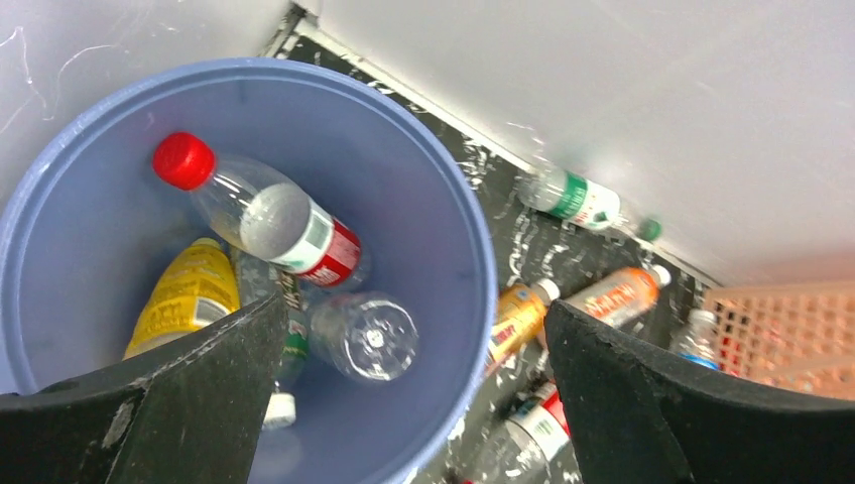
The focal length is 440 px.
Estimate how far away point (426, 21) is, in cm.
48.1
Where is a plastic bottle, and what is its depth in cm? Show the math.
Location: (259, 211)
Edge pixels: (241, 249), (282, 175)
Size in pixels = sqrt((282 - 241)^2 + (249 - 175)^2) = 85 px
True size: about 6.2 cm
Distance = focal length * true size / size in pixels = 440 * 6.2 / 85 = 32.1 cm
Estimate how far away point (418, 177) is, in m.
0.292
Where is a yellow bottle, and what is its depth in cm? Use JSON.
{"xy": [194, 296], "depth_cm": 28.9}
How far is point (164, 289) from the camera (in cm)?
30.0
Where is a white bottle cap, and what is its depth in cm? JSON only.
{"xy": [663, 274], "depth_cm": 62.8}
